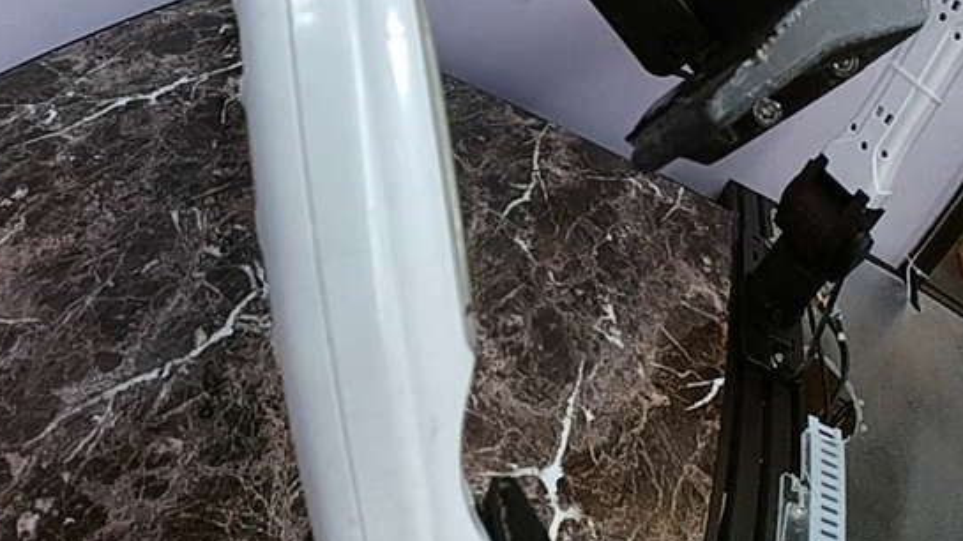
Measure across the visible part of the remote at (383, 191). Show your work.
Actual size ≈ 2.2 cm
Opposite edges: (255, 209), (455, 181)
Size in pixels = √((455 − 255)² + (209 − 181)²) = 202 px
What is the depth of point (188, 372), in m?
0.326
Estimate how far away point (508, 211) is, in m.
0.521
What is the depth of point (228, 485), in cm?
27.9
